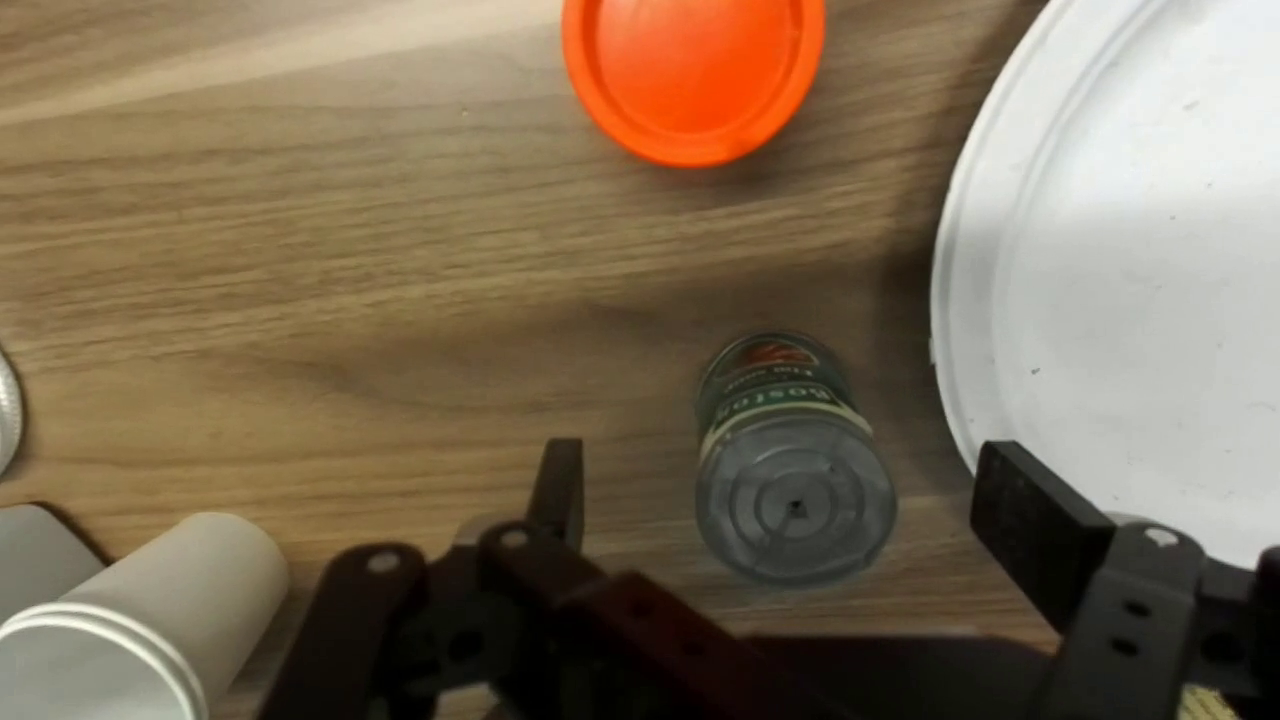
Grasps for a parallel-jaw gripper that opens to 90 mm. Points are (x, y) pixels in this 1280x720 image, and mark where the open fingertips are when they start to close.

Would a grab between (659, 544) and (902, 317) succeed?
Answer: Yes

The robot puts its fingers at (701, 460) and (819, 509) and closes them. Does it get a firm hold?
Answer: No

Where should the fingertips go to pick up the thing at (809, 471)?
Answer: [[655, 471], [917, 423]]

